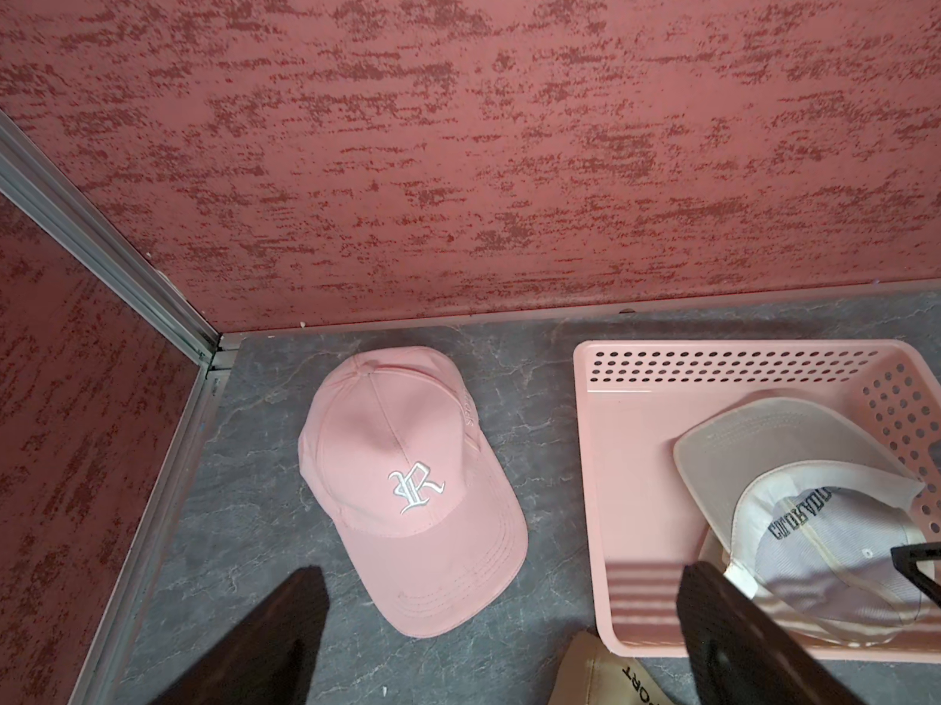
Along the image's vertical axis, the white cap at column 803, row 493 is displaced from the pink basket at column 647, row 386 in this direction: down.
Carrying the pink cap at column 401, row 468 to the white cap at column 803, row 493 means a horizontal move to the right in the frame.
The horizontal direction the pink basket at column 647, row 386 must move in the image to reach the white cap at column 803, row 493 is right.
